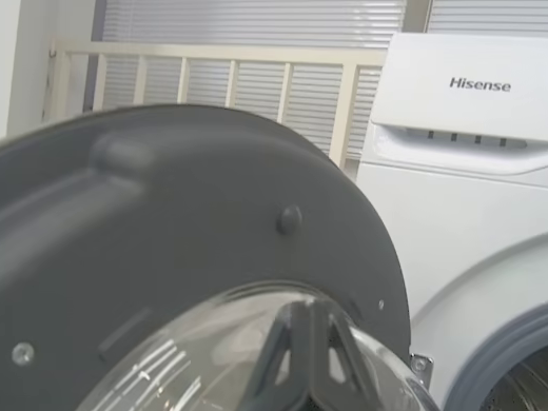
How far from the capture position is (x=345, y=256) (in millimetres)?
331

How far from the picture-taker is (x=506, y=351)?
1.520ft

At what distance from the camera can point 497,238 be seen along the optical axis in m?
0.46

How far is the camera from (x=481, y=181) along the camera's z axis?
0.47 meters

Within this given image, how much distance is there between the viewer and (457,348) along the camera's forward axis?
19.10 inches

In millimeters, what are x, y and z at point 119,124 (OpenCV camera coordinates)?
(-62, -32, 212)

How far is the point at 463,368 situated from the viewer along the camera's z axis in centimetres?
48.1

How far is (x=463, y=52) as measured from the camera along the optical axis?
0.51 meters

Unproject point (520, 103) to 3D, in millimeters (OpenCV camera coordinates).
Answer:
(232, -96, 472)

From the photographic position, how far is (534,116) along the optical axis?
0.46 m

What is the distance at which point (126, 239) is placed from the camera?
0.20m

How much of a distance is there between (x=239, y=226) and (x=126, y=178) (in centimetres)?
6.4

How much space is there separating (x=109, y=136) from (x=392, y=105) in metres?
0.38

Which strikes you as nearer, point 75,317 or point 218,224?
point 75,317

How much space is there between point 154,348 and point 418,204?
1.126ft

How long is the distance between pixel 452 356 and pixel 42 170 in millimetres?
426

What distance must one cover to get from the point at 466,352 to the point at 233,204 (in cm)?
34.8

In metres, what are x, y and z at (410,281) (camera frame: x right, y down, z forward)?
(0.133, 0.075, 0.489)

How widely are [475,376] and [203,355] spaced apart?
0.36 meters
